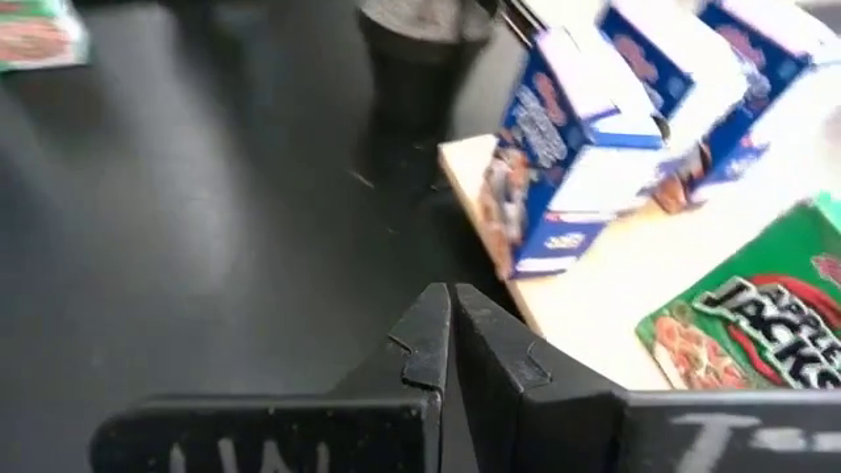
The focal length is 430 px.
Input: Actual length of the blue box at (580, 155), please.
Output: Roughly 12.7 cm
Input: What's the depth of the blue box at (580, 155) in this frame?
Output: Roughly 17.6 cm
Input: Calculate the distance from the blue box at (580, 155) to the green cereal box at (745, 333).
Output: Roughly 11.1 cm
